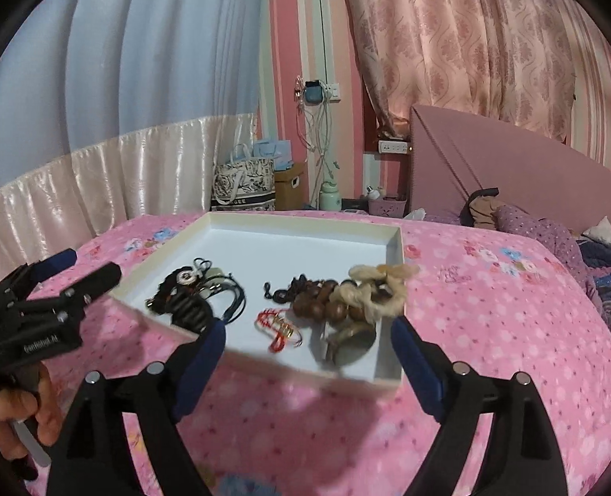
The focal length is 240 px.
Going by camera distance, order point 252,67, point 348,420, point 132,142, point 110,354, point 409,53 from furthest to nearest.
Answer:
point 252,67, point 409,53, point 132,142, point 110,354, point 348,420

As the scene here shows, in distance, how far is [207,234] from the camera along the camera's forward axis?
410 millimetres

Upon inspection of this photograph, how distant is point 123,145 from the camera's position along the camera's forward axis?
0.48m

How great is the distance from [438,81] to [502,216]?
699mm

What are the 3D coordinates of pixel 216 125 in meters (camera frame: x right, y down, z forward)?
(-0.301, -0.417, 0.715)

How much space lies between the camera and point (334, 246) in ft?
1.15

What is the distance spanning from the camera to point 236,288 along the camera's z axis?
0.901 feet

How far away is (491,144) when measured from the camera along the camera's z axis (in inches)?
33.62

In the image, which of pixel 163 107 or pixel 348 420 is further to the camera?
pixel 163 107

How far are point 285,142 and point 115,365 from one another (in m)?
1.21

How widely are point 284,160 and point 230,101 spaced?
402 millimetres

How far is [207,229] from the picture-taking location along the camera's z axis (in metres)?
0.42

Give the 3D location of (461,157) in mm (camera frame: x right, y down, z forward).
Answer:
(728, -427, 913)

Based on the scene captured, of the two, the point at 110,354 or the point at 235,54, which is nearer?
the point at 110,354

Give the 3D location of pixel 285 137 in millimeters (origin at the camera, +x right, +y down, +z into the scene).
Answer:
(-107, -576, 1185)

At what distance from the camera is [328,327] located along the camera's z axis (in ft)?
0.59

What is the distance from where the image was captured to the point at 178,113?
0.61 m

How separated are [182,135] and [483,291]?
85.1 centimetres

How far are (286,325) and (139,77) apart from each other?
717mm

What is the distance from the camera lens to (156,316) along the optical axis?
0.794ft

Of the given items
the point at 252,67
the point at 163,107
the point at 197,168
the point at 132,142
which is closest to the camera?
the point at 132,142

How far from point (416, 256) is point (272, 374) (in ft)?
0.79

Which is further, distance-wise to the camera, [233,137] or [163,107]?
[233,137]
